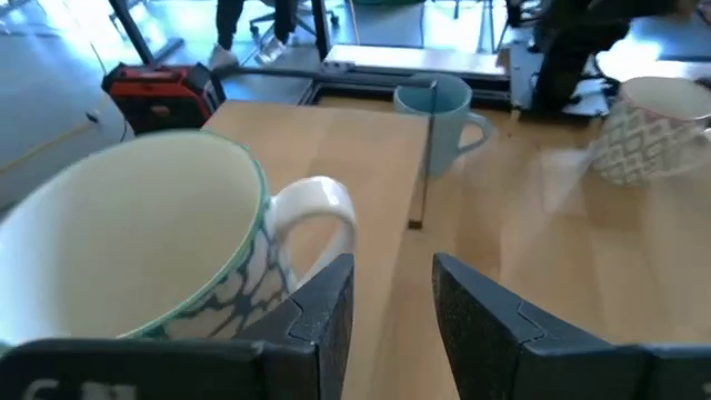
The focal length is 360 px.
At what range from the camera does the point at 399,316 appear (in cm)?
34.6

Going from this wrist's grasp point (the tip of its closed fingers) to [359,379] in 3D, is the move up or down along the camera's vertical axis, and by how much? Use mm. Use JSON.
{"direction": "down", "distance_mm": 66}

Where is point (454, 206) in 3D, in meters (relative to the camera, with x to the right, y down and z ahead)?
(0.116, 0.002, 0.432)

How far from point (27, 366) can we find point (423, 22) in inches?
124.04

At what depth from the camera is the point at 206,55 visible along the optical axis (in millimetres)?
2714

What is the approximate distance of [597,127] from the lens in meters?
0.51

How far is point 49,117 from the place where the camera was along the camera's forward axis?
2365mm

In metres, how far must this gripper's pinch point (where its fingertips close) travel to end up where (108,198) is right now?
0.11

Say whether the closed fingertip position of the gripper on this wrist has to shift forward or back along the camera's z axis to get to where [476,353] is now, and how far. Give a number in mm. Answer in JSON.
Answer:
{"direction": "back", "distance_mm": 35}

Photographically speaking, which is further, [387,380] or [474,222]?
[474,222]

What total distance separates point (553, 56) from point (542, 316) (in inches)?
20.32

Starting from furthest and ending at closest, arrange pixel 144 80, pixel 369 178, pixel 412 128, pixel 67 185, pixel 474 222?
1. pixel 144 80
2. pixel 474 222
3. pixel 412 128
4. pixel 369 178
5. pixel 67 185

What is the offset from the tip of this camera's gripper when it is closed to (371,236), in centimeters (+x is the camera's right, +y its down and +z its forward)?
(-0.2, 0.1, 12.0)

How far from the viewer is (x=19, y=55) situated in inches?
120.28

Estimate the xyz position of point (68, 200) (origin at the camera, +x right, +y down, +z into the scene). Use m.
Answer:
(-0.104, -0.001, 0.127)

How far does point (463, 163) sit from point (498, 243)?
132 mm

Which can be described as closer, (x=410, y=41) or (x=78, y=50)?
(x=410, y=41)

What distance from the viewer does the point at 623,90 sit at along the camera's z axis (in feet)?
1.27

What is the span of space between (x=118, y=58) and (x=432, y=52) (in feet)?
10.23

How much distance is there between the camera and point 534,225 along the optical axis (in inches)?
15.94

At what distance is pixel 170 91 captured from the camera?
1.73m

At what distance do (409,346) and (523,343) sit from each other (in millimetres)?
290

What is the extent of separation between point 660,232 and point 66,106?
10.445 feet

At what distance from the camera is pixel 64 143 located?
7.051ft

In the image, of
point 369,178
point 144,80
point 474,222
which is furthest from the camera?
point 144,80

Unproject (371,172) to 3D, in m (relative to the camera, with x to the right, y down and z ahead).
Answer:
(0.010, -0.023, 0.268)

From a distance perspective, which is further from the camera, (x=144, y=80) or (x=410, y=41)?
(x=410, y=41)
